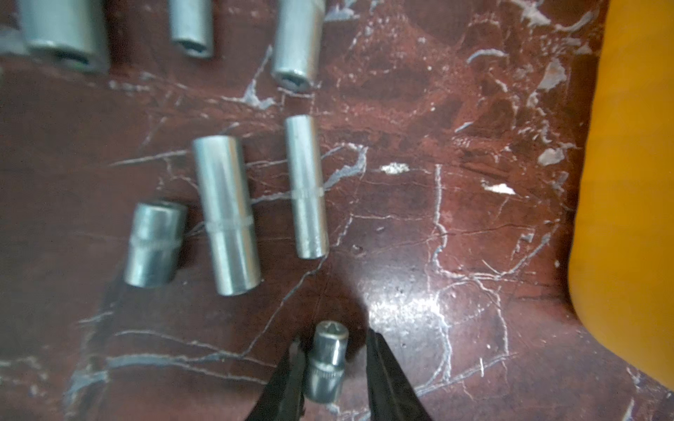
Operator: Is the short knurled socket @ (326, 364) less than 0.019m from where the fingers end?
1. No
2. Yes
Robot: 2
